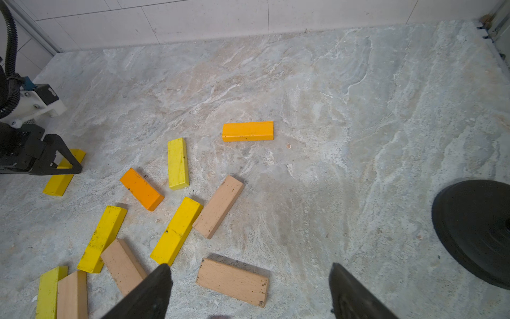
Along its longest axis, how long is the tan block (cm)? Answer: 8.9 cm
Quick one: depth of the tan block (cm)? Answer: 22.1 cm
